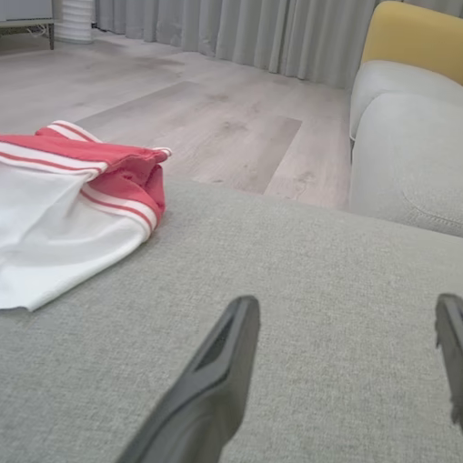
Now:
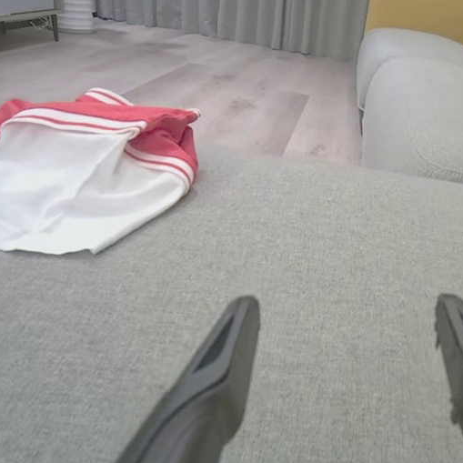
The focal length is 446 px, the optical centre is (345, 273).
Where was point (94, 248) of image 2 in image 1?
[30, 305]
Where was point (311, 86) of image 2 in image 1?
[305, 112]
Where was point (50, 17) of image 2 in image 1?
[47, 26]
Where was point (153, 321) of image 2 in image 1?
[83, 400]
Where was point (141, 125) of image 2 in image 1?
[101, 166]
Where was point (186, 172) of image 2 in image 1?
[148, 217]
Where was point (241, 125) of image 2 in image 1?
[231, 147]
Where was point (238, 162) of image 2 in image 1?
[211, 203]
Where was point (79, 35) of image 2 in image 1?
[76, 45]
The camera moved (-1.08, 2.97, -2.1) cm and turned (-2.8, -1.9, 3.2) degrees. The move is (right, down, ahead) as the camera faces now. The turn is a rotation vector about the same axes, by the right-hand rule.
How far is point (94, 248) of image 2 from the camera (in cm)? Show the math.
In image 1: (30, 305)
Lens distortion: too large to triangulate
Depth ≈ 25.8 cm
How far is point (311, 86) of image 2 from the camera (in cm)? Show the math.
In image 1: (305, 112)
Lens distortion: small
With the camera's turn undone = (305, 112) rotated by (2.8, 1.9, -3.2) degrees = (310, 90)
Disparity in y = 90 - 86 = 4 px, too small to triangulate
Depth ≈ 250.4 cm
